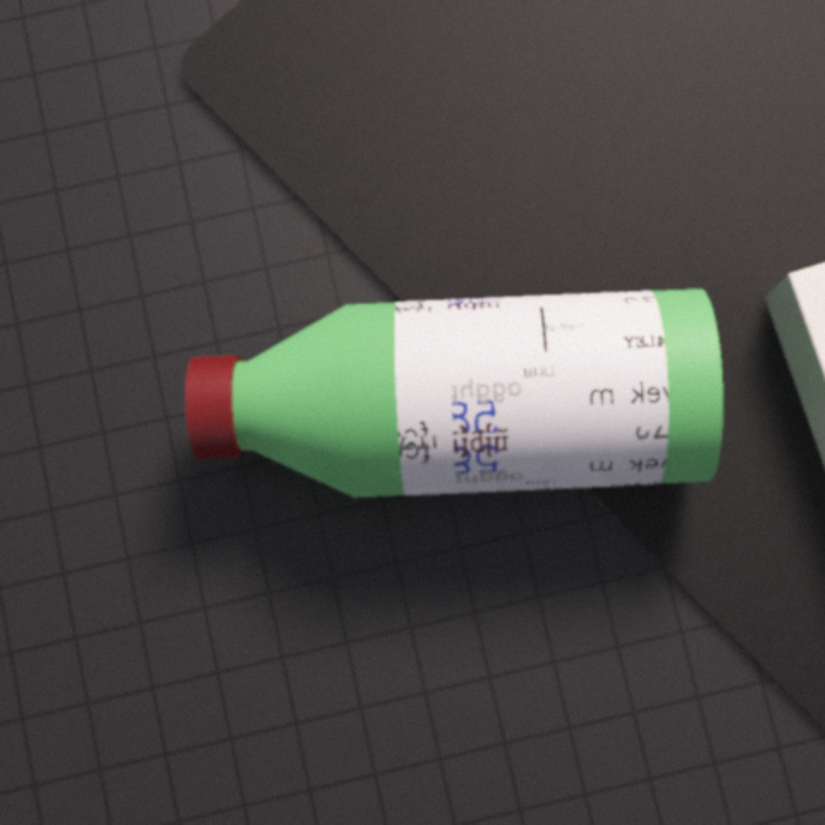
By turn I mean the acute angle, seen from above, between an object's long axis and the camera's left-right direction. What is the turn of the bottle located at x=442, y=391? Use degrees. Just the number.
2
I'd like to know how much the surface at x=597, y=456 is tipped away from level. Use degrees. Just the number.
50
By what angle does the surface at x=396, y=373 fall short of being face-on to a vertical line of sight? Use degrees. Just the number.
6
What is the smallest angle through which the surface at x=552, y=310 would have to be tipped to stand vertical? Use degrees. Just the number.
42
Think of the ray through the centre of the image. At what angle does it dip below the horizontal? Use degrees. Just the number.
82
